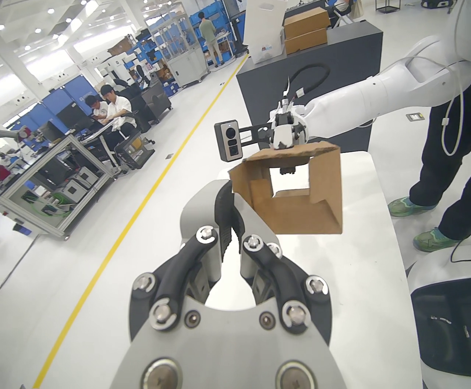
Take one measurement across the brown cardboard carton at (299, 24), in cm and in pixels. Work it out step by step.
Actual size ≈ 21.1 cm
Edges: (284, 29), (328, 15)
Size in the image = √((328 - 284)² + (29 - 15)²) = 46 px
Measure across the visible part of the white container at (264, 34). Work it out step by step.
Actual size ≈ 21.1 cm
Edges: (244, 29), (283, 32)
Size in the image = √((283 - 244)² + (32 - 29)²) = 39 px
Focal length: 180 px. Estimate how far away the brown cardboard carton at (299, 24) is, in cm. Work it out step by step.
Distance from the camera = focal length × actual size / size in the image = 180 × 21.1 / 46 = 82.6 cm
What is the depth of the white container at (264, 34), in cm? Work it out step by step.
Distance from the camera = focal length × actual size / size in the image = 180 × 21.1 / 39 = 97.4 cm
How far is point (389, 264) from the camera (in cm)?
37.7
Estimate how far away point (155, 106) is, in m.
4.045
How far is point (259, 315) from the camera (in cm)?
6.2
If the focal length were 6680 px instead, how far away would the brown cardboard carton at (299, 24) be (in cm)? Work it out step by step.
Distance from the camera = focal length × actual size / size in the image = 6680 × 21.1 / 46 = 3064.1 cm
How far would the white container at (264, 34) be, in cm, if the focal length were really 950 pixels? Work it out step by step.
Distance from the camera = focal length × actual size / size in the image = 950 × 21.1 / 39 = 514.0 cm
